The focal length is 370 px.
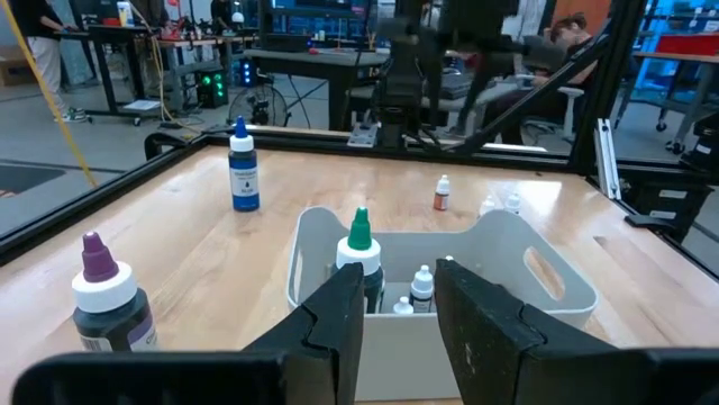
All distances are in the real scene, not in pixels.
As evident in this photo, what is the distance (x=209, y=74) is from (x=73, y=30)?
1168mm

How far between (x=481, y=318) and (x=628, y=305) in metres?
0.350

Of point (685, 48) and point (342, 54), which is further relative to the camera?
point (685, 48)

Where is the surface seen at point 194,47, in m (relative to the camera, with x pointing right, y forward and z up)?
(-1.702, 3.662, 1.603)

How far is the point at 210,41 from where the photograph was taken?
3.654 m

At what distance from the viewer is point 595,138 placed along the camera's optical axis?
61.8 cm

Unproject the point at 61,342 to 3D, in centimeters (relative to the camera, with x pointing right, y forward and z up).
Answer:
(-21.9, 26.1, -9.9)

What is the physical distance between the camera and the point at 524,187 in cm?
59.4

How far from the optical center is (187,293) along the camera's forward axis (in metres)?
0.317

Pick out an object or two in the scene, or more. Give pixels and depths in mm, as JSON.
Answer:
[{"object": "purple-topped bottle", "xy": [106, 295], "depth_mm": 181}]

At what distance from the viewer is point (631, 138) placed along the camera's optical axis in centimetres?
350.7

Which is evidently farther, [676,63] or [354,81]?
[676,63]

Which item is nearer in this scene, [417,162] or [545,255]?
[545,255]

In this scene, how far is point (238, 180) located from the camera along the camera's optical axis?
44.3cm

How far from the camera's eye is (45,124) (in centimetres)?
355.4

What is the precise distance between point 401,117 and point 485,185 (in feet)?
0.678

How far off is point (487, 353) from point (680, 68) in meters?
4.684

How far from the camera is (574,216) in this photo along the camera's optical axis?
503 mm
